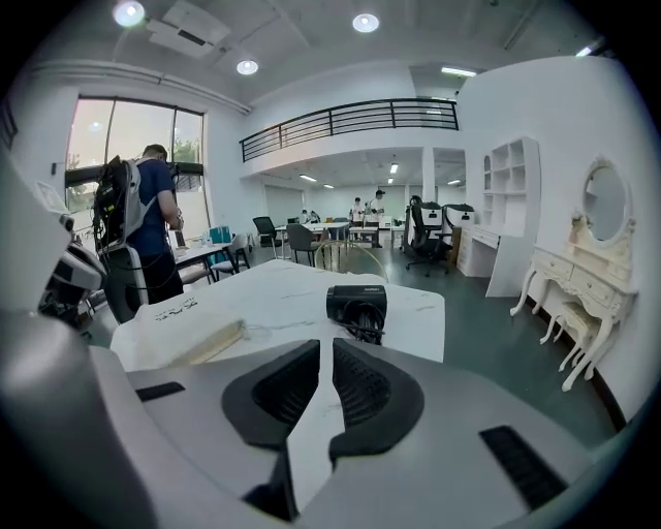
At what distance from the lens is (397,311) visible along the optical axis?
12.83 inches

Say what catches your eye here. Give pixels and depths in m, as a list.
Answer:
- dryer [356, 305]: 0.281 m

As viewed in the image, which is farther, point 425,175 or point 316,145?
point 316,145

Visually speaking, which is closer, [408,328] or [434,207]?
[408,328]

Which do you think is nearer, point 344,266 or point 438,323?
point 438,323

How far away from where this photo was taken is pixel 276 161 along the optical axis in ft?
13.013

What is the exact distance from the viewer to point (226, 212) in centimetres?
422.7

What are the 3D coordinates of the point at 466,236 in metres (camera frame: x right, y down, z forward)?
(2.170, -0.399, 1.949)

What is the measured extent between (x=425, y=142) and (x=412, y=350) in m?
4.327

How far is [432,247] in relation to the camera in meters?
2.047

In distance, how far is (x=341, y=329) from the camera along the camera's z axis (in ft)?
0.974

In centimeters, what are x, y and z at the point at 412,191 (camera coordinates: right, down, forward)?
(353.2, -290.3, 569.1)

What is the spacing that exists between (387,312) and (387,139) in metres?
4.162

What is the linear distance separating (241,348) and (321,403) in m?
0.180

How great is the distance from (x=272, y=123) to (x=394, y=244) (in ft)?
16.955

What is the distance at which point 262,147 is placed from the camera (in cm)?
409.2

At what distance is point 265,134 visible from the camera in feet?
12.817

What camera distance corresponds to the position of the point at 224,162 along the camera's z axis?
151.33 inches
